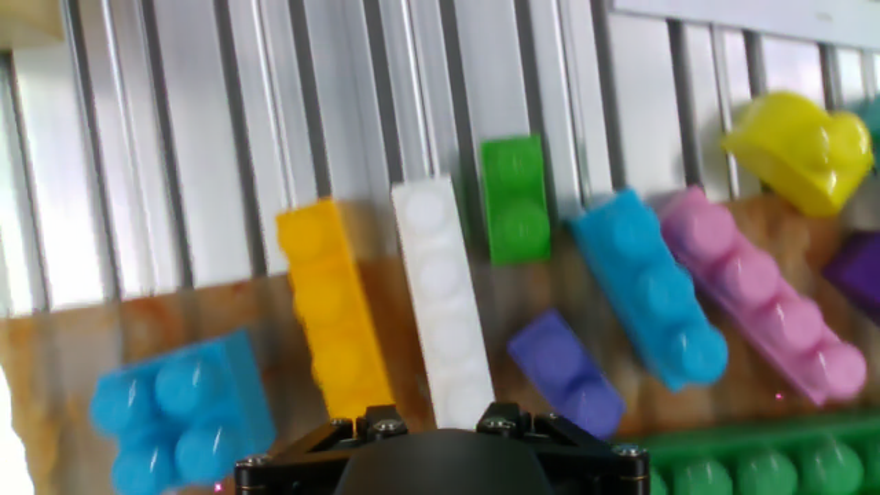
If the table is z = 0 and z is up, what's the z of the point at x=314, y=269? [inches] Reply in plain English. It's 1.2 in up.
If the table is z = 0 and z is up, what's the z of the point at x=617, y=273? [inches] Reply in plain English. Its height is 1.7 in.
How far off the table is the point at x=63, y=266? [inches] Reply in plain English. It's 0.0 in up.
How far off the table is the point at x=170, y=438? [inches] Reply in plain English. It's 1.7 in up.
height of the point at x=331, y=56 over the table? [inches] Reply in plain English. Its height is 0.0 in.
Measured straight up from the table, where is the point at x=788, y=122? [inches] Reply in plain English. It's 1.5 in up.
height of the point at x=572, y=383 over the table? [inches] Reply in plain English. It's 1.2 in up.
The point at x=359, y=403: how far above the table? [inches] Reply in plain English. Its height is 1.2 in.
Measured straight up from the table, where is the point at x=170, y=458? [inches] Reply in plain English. It's 1.9 in up.
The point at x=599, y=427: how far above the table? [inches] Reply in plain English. It's 1.5 in up.
